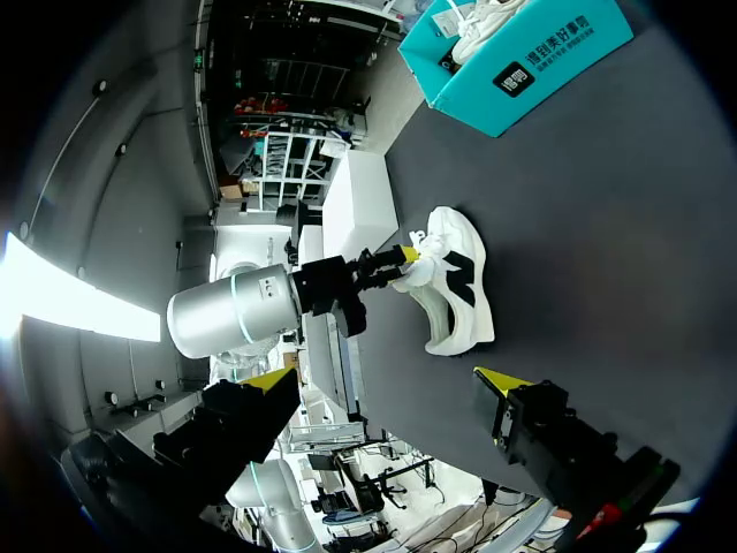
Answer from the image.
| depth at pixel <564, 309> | 27.8 cm |
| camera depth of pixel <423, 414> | 60.2 cm |
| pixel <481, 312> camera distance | 39.5 cm |
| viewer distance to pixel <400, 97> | 209.2 cm |
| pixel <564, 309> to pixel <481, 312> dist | 14.9 cm |
